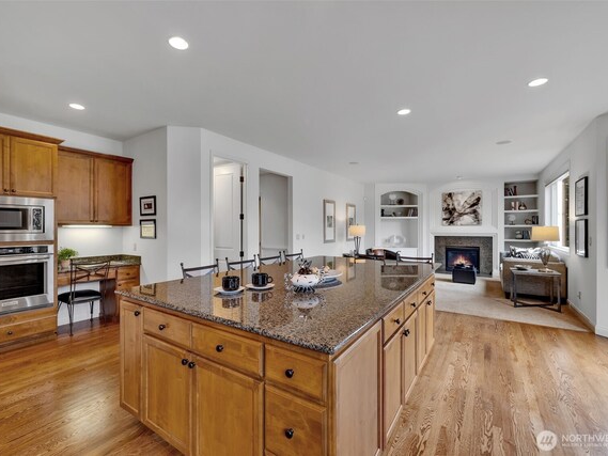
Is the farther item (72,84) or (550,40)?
(72,84)

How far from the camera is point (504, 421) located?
6.72 feet

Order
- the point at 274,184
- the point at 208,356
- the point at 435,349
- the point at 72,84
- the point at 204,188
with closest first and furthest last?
the point at 208,356
the point at 72,84
the point at 435,349
the point at 204,188
the point at 274,184

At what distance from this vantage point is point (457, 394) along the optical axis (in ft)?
7.71

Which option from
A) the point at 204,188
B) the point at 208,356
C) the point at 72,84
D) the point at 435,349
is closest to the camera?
the point at 208,356

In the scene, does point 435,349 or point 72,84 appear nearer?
point 72,84

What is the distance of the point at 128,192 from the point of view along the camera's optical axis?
4.14 metres

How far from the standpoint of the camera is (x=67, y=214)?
361 centimetres

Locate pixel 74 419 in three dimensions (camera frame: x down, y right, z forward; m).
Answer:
(1.28, -1.55, 1.95)

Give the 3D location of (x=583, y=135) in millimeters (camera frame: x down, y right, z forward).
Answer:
(-1246, 3739, 4167)

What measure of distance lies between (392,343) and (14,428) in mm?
2438

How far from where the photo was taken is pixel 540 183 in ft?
24.8

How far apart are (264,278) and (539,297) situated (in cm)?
575

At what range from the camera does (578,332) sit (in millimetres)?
3758

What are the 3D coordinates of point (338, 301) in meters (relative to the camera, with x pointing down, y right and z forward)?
(0.40, 0.18, 1.65)

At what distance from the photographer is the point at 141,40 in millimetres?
2016

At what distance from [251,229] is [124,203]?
5.97ft

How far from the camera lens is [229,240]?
4.75 meters

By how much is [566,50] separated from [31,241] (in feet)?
16.8

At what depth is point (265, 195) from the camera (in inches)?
239

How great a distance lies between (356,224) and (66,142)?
22.3ft

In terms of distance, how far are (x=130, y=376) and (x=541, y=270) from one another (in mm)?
5765

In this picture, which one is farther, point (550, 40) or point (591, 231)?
point (591, 231)
